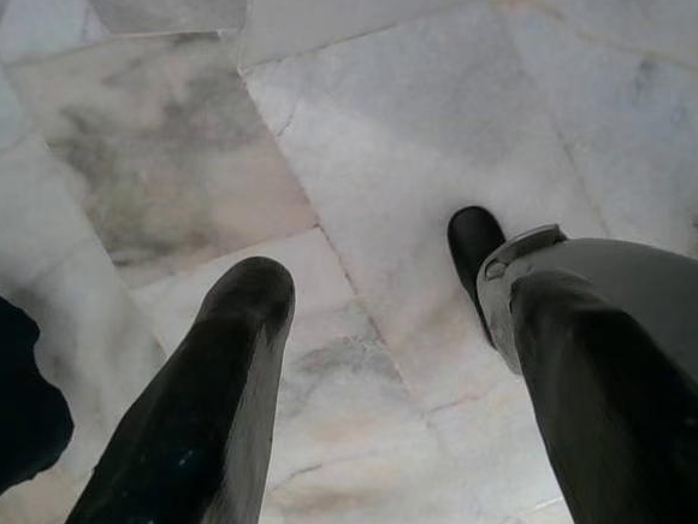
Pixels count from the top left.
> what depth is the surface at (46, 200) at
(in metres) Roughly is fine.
0.69 m
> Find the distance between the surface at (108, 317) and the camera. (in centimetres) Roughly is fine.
70 cm
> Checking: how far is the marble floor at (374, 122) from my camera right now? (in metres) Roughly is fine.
0.60 m
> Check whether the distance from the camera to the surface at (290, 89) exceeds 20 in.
yes
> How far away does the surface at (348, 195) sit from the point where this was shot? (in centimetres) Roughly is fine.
62 cm
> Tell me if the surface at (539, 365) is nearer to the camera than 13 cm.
yes
